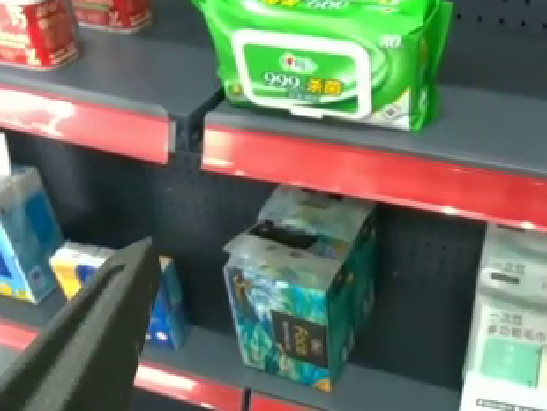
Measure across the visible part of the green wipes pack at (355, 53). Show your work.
True size ≈ 18.3 cm
Endpoints: (216, 49), (440, 57)
Size in pixels = √((440 − 216)² + (57 − 49)²) = 224 px
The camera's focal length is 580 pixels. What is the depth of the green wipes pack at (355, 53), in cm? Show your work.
Depth = focal length × true size ÷ size in pixels = 580 × 18.3 ÷ 224 = 47.4 cm
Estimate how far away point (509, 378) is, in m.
0.71
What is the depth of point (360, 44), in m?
0.43
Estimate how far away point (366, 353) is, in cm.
81.4
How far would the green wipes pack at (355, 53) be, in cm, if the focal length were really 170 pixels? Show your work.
Depth = focal length × true size ÷ size in pixels = 170 × 18.3 ÷ 224 = 13.9 cm
